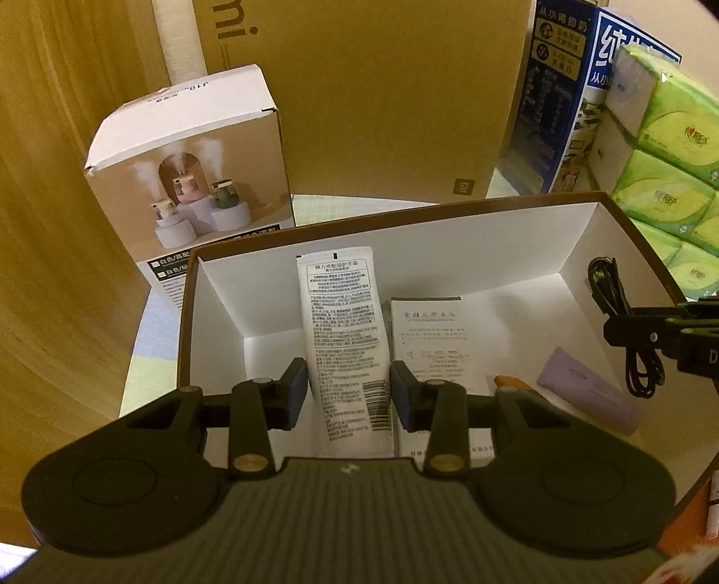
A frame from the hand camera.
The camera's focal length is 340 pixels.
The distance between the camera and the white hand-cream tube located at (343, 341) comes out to 15.9 centimetres.
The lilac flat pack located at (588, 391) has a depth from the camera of 22.7 centimetres.
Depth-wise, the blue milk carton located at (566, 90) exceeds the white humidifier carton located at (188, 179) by 7.0 centimetres.
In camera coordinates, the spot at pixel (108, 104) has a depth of 21.7 centimetres.
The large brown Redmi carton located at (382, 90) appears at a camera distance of 27.9 centimetres.
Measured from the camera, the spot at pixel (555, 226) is 25.0 centimetres away.
